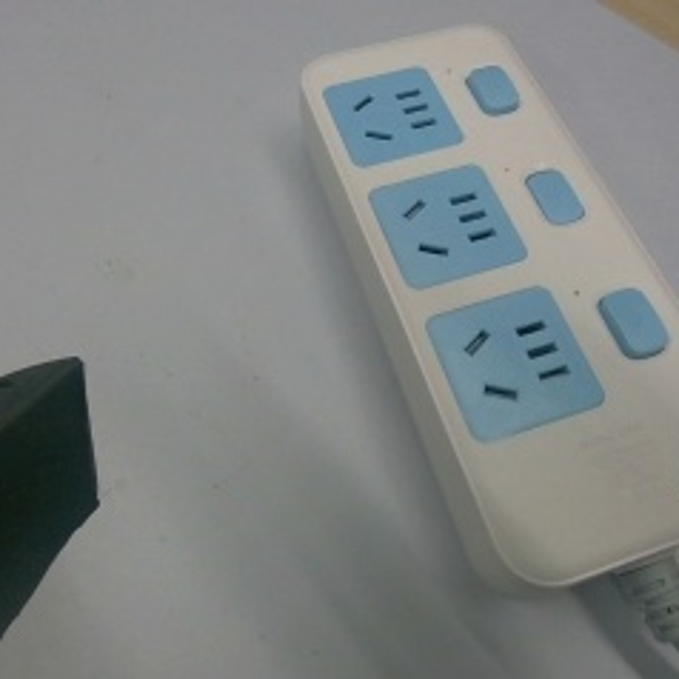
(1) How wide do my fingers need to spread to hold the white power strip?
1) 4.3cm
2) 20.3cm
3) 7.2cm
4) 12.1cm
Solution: 3
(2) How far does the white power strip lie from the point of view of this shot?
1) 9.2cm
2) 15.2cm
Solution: 2
